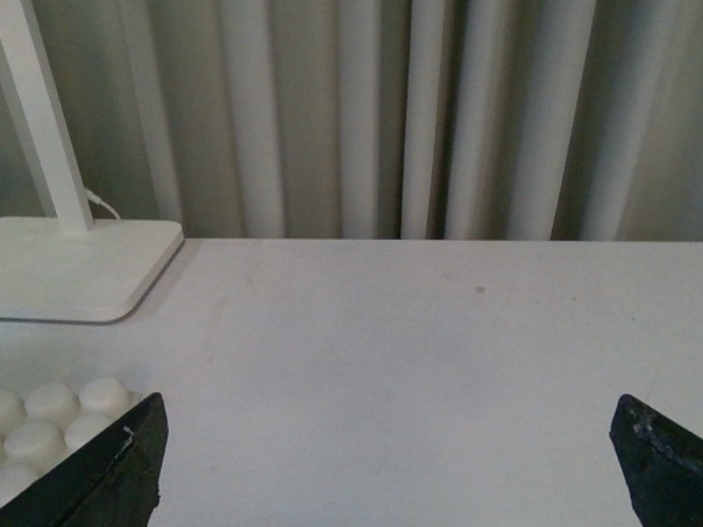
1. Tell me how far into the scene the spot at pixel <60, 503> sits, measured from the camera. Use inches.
2.7 inches.
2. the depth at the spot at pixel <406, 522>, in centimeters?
27.5 centimeters.
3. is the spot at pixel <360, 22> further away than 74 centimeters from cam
No.
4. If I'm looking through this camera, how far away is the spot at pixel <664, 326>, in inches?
17.2 inches.
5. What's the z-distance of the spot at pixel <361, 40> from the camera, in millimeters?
493 millimeters.
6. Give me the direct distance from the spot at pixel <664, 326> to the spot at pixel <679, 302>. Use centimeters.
4.7 centimeters.
